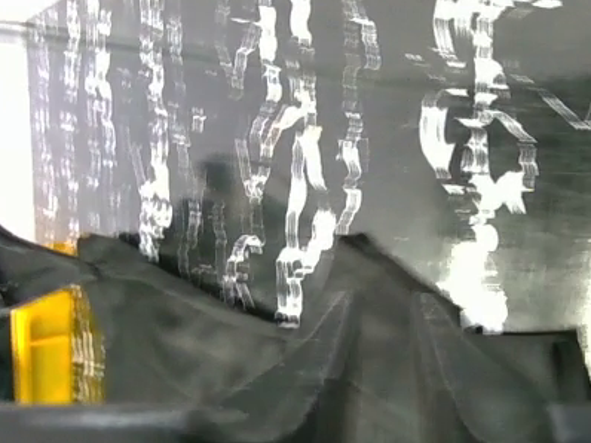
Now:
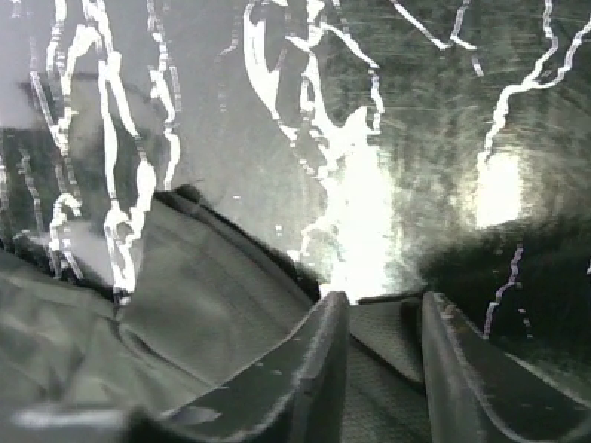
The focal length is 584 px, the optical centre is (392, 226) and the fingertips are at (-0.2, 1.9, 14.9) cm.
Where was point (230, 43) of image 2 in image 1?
[408, 121]
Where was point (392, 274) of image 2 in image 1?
[535, 300]
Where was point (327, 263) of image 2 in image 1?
[474, 293]
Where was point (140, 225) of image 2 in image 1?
[314, 261]
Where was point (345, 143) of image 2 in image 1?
[501, 198]
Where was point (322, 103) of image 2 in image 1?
[488, 167]
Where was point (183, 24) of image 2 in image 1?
[377, 107]
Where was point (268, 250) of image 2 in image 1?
[425, 282]
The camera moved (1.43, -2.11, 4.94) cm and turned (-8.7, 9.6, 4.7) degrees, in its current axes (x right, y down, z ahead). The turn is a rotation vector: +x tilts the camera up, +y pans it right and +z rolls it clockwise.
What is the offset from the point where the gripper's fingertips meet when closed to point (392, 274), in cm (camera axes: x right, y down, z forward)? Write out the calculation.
Same point in image 1: (535, 300)
Lens distortion: small
Corrected for the turn = (535, 300) rotated by (8.7, -9.6, -4.7) degrees = (436, 202)
Parallax in y = 202 - 274 = -72 px
Pixels from centre = 202 - 226 = -24 px
Depth = (focal length * move down - pixels from centre * move ahead) / parallax = (584 * (-2.11) - (-24) * 4.94) / (-72) = (-1232.24 - (-118.56)) / (-72) = -1113.68 / (-72) = 15.5 cm
Right of the camera = (x - centre x) * depth / focal length = (392 - 392) * 15.5 / 584 = 0.0 cm
Down from the camera = (y - centre y) * depth / focal length = (274 - 226) * 15.5 / 584 = 1.3 cm
Offset = (right, down, depth) - fingertips = (0.0, 1.3, 15.5) - (-0.2, 1.9, 14.9) = (0.2, -0.6, 0.6) cm
Between the fingers? maybe
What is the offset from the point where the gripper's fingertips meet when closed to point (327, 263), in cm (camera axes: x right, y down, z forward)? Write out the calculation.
Same point in image 1: (474, 293)
Lens distortion: small
Corrected for the turn = (474, 293) rotated by (8.7, -9.6, -4.7) degrees = (377, 201)
Parallax in y = 201 - 263 = -62 px
Pixels from centre = 201 - 226 = -25 px
Depth = (focal length * move down - pixels from centre * move ahead) / parallax = (584 * (-2.11) - (-25) * 4.94) / (-62) = (-1232.24 - (-123.5)) / (-62) = -1108.74 / (-62) = 17.9 cm
Right of the camera = (x - centre x) * depth / focal length = (327 - 392) * 17.9 / 584 = -2.0 cm
Down from the camera = (y - centre y) * depth / focal length = (263 - 226) * 17.9 / 584 = 1.1 cm
Offset = (right, down, depth) - fingertips = (-2.0, 1.1, 17.9) - (-0.2, 1.9, 14.9) = (-1.8, -0.8, 3.0) cm
Between the fingers? no
